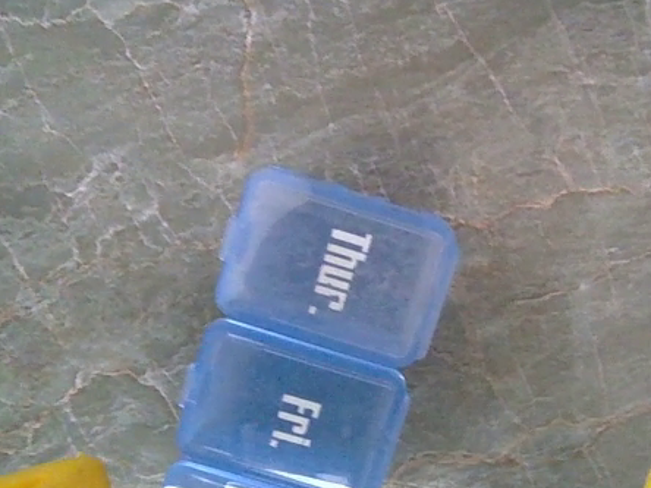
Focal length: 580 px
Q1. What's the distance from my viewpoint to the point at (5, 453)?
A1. About 13.6 centimeters

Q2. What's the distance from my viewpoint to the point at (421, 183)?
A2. About 12.2 centimeters

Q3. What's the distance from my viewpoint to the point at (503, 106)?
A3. About 11.9 centimeters

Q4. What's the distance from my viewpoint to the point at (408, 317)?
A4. About 10.3 centimeters

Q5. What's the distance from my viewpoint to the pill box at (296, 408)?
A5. About 10.5 centimeters

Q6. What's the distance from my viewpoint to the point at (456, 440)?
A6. About 12.6 centimeters

